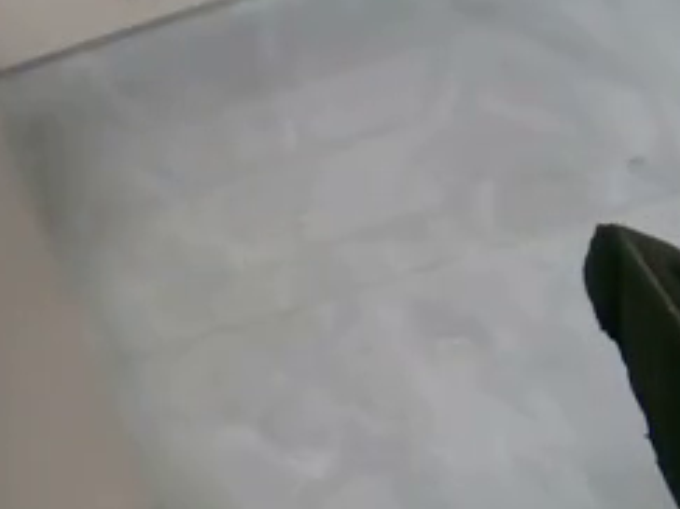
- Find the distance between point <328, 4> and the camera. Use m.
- It's about 0.796m away.
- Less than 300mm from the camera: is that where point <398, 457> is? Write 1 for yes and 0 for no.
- 0
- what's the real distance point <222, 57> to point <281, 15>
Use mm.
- About 62mm apart.
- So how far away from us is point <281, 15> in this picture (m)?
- It's 0.793m away.
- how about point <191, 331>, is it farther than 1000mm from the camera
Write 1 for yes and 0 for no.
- 0
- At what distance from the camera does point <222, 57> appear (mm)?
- Estimated at 783mm.
